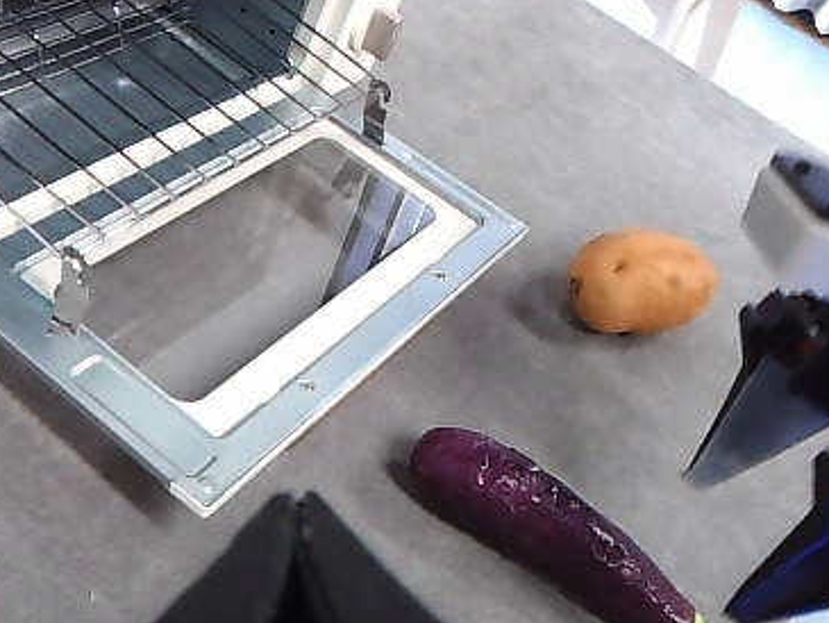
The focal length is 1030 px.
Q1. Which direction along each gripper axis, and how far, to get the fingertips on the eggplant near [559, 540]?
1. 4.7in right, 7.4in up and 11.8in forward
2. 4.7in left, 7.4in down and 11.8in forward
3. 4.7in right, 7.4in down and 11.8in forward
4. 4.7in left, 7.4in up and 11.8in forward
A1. 3

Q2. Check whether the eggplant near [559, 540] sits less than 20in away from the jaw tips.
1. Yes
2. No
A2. 1

